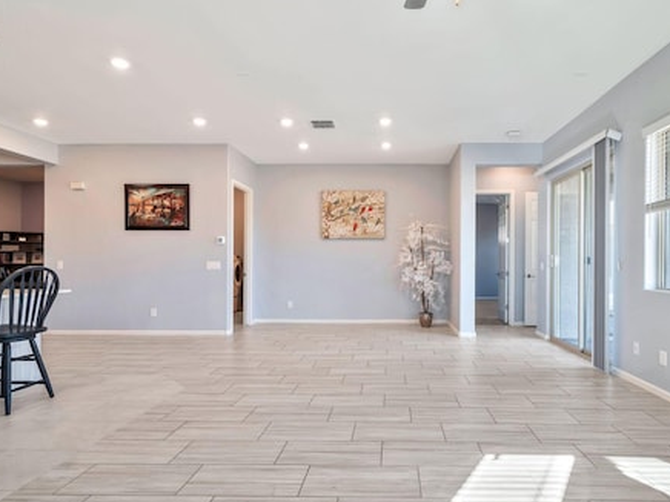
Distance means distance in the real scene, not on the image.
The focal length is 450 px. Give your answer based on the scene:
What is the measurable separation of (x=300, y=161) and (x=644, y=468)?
6948 mm

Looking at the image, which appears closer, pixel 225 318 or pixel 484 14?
pixel 484 14

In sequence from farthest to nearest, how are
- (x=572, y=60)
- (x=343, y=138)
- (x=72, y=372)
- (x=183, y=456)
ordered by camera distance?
(x=343, y=138)
(x=72, y=372)
(x=572, y=60)
(x=183, y=456)

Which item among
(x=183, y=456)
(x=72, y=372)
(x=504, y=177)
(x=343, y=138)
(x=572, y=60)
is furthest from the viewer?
(x=504, y=177)

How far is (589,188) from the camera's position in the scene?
5.18 m

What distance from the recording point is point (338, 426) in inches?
120

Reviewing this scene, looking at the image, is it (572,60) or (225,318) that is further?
(225,318)

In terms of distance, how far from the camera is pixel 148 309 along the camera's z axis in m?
7.34

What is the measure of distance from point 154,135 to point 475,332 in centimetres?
547

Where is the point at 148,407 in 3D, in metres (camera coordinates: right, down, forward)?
(-1.40, 1.20, 3.66)

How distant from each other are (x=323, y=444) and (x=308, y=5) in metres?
2.89

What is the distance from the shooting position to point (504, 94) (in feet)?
15.1

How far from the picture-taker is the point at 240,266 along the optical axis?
1007cm

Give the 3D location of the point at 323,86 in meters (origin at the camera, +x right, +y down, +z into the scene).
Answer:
(-0.09, -1.65, 4.67)

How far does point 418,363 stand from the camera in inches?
191

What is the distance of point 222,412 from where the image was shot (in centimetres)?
346

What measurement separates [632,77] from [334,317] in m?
5.80

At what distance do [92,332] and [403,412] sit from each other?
5.85 m

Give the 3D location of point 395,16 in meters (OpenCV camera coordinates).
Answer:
(0.45, -1.67, 3.25)

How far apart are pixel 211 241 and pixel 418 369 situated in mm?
4029

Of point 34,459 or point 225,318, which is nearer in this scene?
point 34,459

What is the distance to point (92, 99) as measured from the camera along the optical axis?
539cm

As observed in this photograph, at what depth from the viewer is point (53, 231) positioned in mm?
7542
